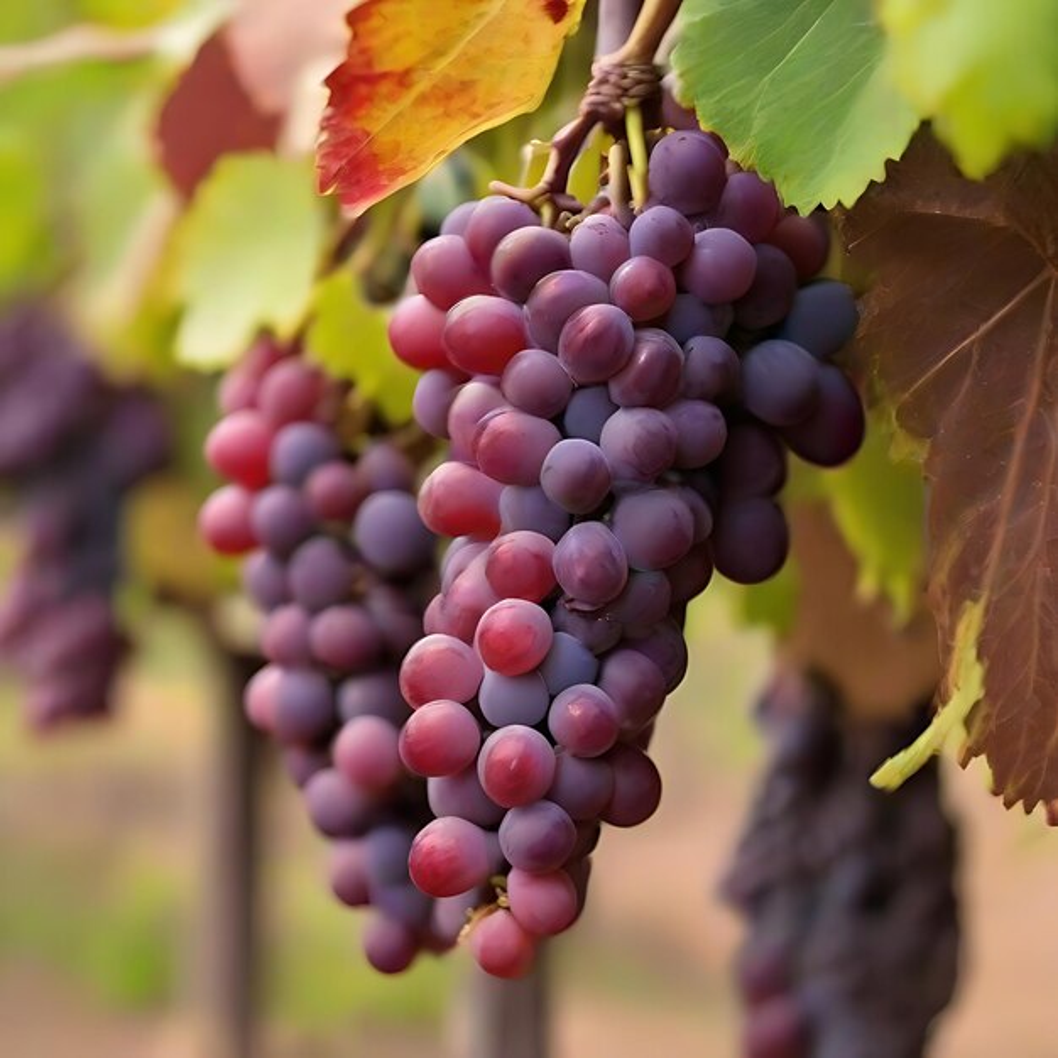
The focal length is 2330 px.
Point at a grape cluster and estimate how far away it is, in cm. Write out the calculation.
Position in the image: (594, 502)
Endpoints: (479, 962), (702, 137)
Size in pixels = √((702 − 479)² + (962 − 137)²) = 855 px
True size ≈ 16.6 cm
Depth = focal length × true size ÷ size in pixels = 2330 × 16.6 ÷ 855 = 45.2 cm
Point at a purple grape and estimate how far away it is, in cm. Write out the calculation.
Position in the image: (590, 565)
Endpoints: (583, 523), (597, 607)
Size in pixels = √((597 − 583)² + (607 − 523)²) = 85 px
True size ≈ 1.6 cm
Depth = focal length × true size ÷ size in pixels = 2330 × 1.6 ÷ 85 = 43.9 cm
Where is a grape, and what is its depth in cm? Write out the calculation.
Position in the image: (830, 423)
Endpoints: (815, 463), (845, 377)
Size in pixels = √((845 − 815)² + (463 − 377)²) = 91 px
True size ≈ 1.9 cm
Depth = focal length × true size ÷ size in pixels = 2330 × 1.9 ÷ 91 = 48.6 cm
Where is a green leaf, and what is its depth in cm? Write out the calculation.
Position in the image: (247, 256)
Endpoints: (208, 367), (279, 158)
Size in pixels = √((279 − 208)² + (367 − 158)²) = 221 px
True size ≈ 6.0 cm
Depth = focal length × true size ÷ size in pixels = 2330 × 6.0 ÷ 221 = 63.3 cm
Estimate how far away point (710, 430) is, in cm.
45.1
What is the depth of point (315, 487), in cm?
57.3
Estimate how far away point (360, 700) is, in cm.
55.5
